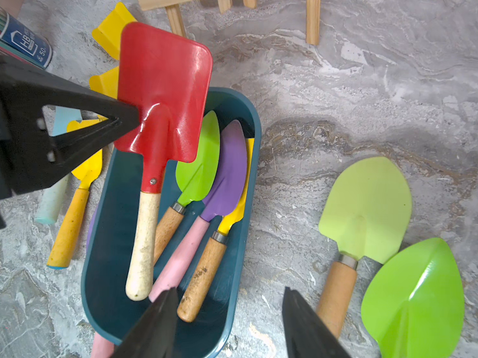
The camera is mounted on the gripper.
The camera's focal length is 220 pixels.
Which should a helper touch first if told to work through the objects from right to left in this photo, the green wooden-handled shovel at (414, 302) or the red shovel at (165, 63)?
The green wooden-handled shovel
A gripper heading camera-left to come level with the bright green shovel at (367, 212) halts here. Which error is this, stopped short or overshot?
Overshot
Setting something down next to the green wooden-handled shovel at (414, 302) but not between the red shovel at (165, 63) and the green wooden-handled shovel at (414, 302), which side of the green wooden-handled shovel at (414, 302) should it go, right or left?
Right
If the photo were read like a map with north at the top, which of the red shovel at (165, 63) or the bright green shovel at (367, 212) would be further north?
The red shovel
If I flick the bright green shovel at (367, 212) sideways toward whichever left-or-right border of the image is closest, does it go right or left?
Right
